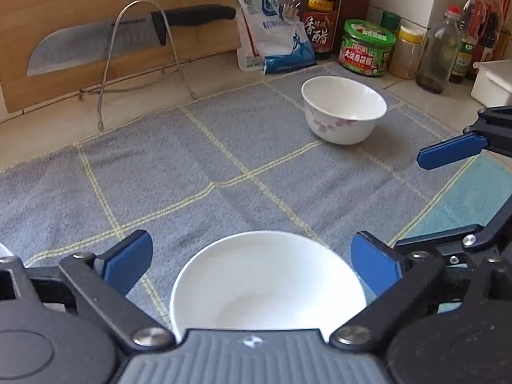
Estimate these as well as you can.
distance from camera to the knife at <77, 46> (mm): 363
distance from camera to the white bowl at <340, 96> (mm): 466
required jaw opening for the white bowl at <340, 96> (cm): 10
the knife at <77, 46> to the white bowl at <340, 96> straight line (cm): 35
